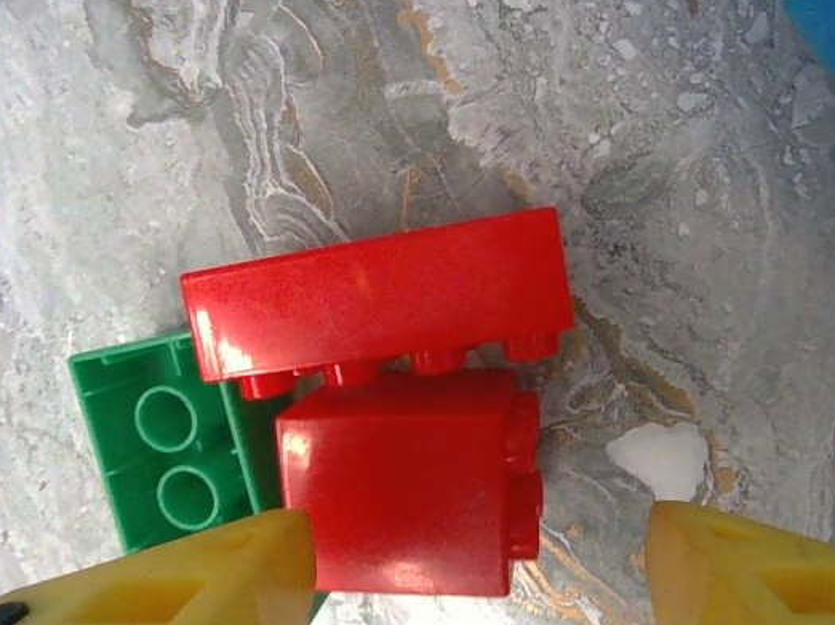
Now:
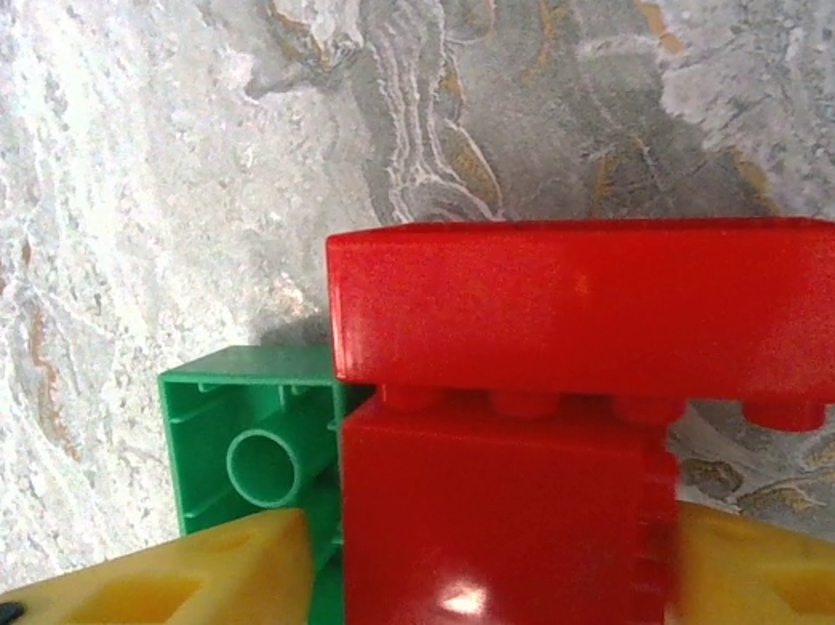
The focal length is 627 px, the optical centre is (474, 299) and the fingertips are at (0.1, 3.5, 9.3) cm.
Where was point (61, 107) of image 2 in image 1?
out of view
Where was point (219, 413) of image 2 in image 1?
[124, 382]
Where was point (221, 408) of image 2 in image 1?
[125, 377]
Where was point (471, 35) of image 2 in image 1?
[305, 79]
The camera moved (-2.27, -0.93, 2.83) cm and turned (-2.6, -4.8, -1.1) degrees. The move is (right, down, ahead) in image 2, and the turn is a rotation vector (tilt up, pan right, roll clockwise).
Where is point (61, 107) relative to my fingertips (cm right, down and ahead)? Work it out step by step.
In image 1: out of view, so can't triangulate
Depth ≈ 12.1 cm
Right of the camera ≈ -8.1 cm
Down from the camera ≈ -3.8 cm
From the fingertips = (right, down, depth) − fingertips = (-8.1, -3.8, 12.1) − (0.1, 3.5, 9.3) = (-8.2, -7.3, 2.8) cm
Between the fingers? no
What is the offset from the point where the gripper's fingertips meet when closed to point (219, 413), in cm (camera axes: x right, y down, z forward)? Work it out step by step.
In image 1: (124, 382)
Lens distortion: small
Without the rotation = (124, 382) rotated by (2.6, 4.8, 1.1) degrees = (190, 344)
Parallax in y = 344 − 413 = -69 px
Pixels from centre = 344 − 299 = 45 px
Depth = (focal length × move down − pixels from centre × move ahead) / parallax = (627 × (-0.93) − 45 × 2.83) / (-69) = (-583.11 − 127.35) / (-69) = -710.46 / (-69) = 10.3 cm
Right of the camera = (x − centre x) × depth / focal length = (219 − 474) × 10.3 / 627 = -4.2 cm
Down from the camera = (y − centre y) × depth / focal length = (413 − 299) × 10.3 / 627 = 1.9 cm
From the fingertips = (right, down, depth) − fingertips = (-4.2, 1.9, 10.3) − (0.1, 3.5, 9.3) = (-4.3, -1.6, 1.0) cm
Between the fingers? no
